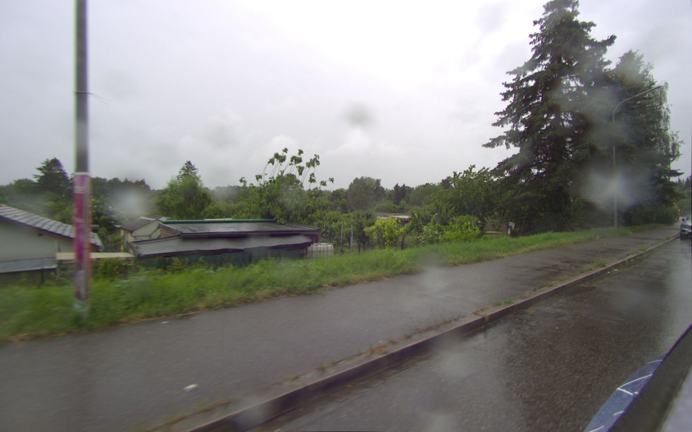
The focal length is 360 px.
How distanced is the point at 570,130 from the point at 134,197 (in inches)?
3088

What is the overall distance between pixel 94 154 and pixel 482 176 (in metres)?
34.8

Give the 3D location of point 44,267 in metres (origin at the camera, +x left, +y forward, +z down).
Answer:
(6.99, 8.41, 1.26)

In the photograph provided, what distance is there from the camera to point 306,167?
19.4 m

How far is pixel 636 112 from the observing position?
91.2 ft

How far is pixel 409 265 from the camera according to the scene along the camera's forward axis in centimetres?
771

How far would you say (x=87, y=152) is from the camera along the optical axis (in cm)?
417

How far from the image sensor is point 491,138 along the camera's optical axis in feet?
74.0

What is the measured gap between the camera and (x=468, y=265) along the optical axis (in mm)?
8777

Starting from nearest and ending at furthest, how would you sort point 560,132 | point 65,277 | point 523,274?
point 523,274 → point 65,277 → point 560,132

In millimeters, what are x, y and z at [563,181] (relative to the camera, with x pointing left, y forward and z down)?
(-13363, 21561, -1743)

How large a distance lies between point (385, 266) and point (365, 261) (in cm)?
43

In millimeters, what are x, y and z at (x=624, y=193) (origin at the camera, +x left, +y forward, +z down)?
(-20544, 25949, -1286)

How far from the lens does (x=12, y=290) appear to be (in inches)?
181

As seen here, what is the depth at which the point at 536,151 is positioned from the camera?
68.4 feet

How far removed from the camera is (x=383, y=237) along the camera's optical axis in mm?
17787

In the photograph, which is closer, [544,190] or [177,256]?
[177,256]

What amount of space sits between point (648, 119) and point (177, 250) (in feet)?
129

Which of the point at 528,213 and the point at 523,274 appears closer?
the point at 523,274

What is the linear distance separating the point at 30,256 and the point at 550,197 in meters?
25.3

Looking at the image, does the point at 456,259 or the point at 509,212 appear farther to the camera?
the point at 509,212

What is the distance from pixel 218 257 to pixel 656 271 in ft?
39.5

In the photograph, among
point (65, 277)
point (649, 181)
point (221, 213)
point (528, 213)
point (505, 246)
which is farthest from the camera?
point (221, 213)
